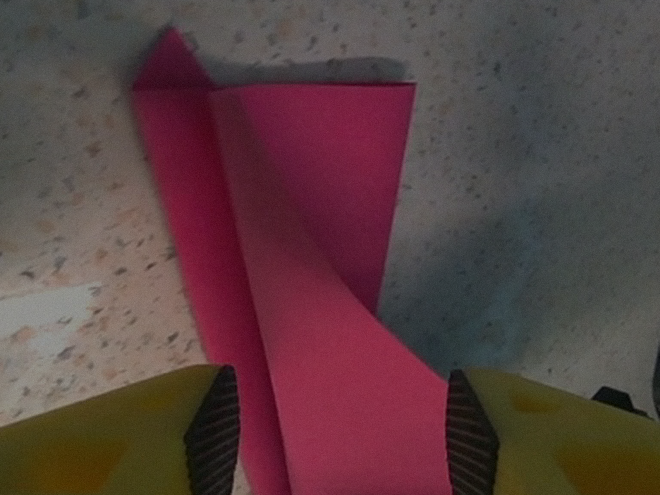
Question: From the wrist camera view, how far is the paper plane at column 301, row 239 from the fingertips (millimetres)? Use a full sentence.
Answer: From the fingertips, the distance to the paper plane at column 301, row 239 comes to 60 mm.

